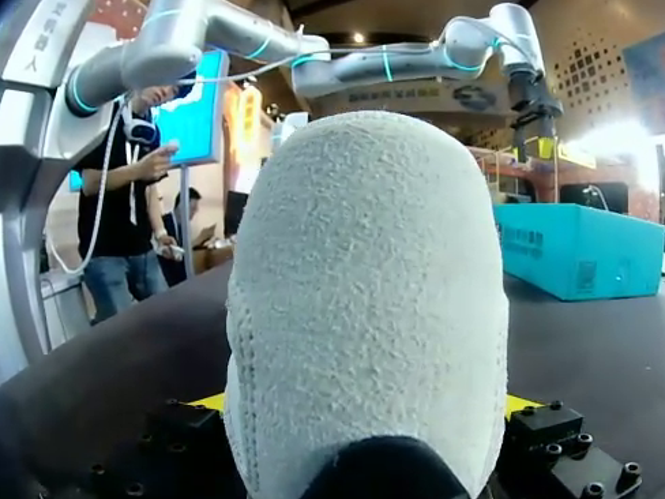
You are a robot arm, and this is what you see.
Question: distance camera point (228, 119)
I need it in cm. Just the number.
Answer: 421

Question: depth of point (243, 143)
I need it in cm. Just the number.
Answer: 463

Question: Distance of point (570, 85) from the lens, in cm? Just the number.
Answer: 358

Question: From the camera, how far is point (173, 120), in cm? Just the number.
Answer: 128

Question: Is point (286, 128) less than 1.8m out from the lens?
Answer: yes

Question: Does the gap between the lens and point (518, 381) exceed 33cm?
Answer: no

